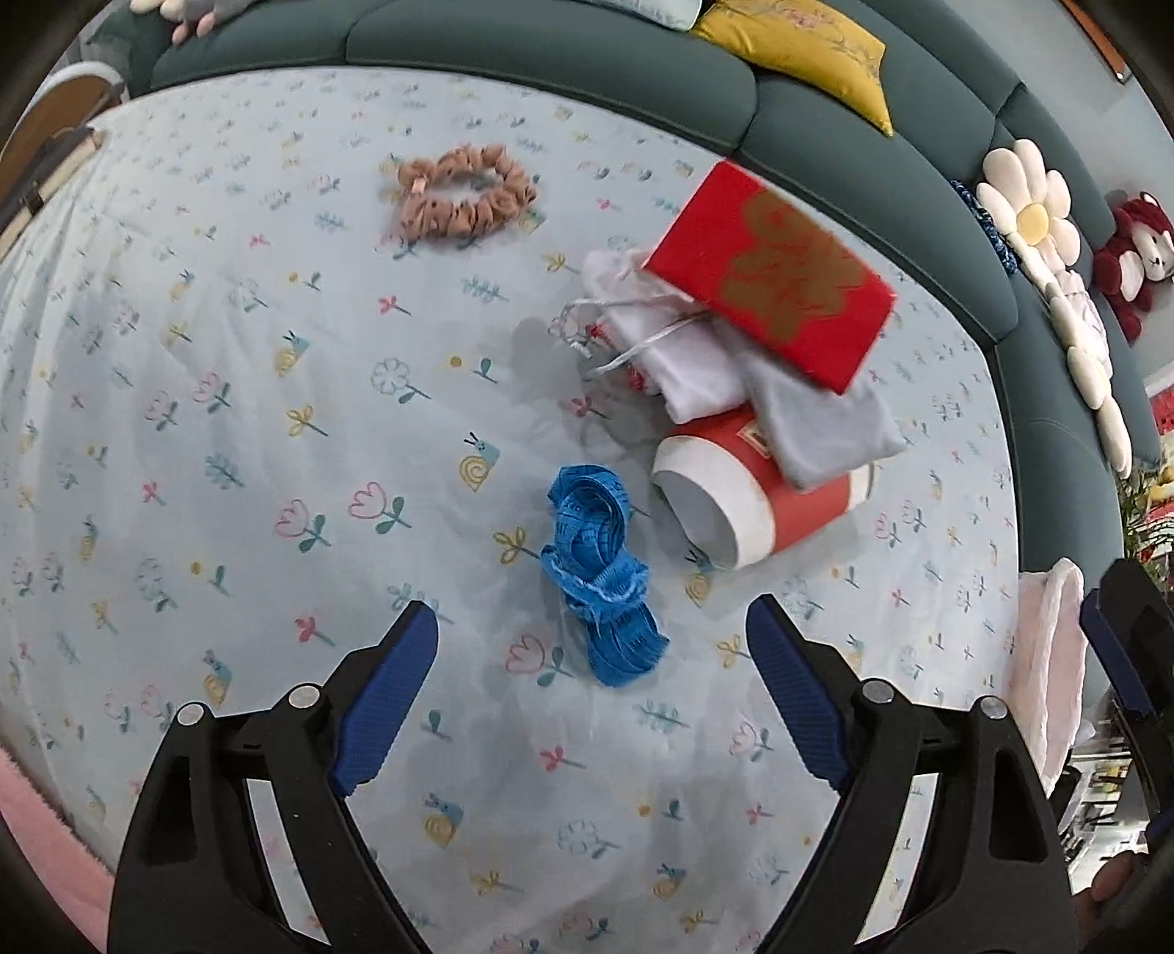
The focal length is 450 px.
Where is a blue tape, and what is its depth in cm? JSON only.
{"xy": [599, 580], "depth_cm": 13.6}
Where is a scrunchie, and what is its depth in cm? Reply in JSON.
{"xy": [463, 191], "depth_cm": 20.5}
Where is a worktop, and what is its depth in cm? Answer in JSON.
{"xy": [221, 441], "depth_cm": 13.8}
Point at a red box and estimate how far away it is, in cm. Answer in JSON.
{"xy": [778, 279], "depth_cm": 13.5}
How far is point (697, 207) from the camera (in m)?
0.13
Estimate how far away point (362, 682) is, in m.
0.08
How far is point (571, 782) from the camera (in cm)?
13.7
